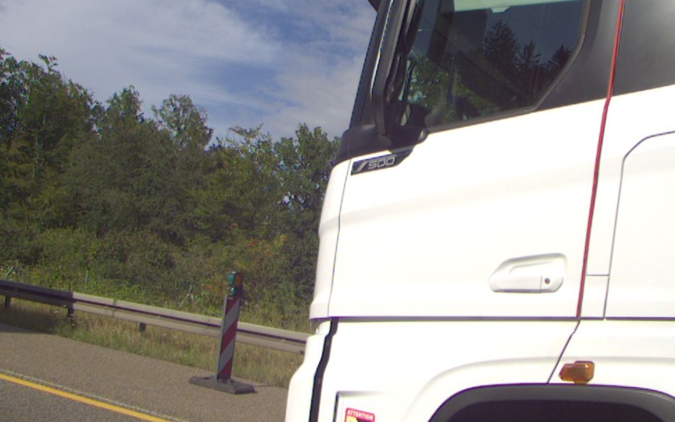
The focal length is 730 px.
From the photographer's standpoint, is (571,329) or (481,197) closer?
(571,329)

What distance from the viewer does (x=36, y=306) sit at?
53.9ft

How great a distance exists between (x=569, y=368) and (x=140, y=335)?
11.1 m

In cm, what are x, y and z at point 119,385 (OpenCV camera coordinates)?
(-259, 199, 863)

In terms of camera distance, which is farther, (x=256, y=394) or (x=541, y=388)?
(x=256, y=394)

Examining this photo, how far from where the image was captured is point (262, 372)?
10868mm

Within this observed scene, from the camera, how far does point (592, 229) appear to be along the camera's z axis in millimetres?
2750

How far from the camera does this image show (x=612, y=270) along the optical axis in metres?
2.68

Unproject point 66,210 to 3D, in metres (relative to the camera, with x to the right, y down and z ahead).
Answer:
(-27.01, 0.05, 74.38)

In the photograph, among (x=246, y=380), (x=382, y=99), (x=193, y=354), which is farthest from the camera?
(x=193, y=354)

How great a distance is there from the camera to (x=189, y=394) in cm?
874

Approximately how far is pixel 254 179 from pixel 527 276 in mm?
47012

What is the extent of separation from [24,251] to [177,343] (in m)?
19.3

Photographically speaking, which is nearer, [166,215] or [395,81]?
[395,81]

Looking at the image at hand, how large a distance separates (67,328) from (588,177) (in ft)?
40.6

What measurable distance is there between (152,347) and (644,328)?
1054 cm

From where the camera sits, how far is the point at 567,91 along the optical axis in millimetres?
2826

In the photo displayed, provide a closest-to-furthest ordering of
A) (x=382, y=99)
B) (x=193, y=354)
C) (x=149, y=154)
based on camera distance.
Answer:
(x=382, y=99) < (x=193, y=354) < (x=149, y=154)

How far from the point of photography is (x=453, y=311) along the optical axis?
9.86 ft

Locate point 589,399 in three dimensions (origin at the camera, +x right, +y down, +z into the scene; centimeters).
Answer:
(92, 66, 260)

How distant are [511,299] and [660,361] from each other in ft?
1.97

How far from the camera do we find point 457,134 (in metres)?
3.09

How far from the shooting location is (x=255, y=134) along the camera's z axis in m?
48.5
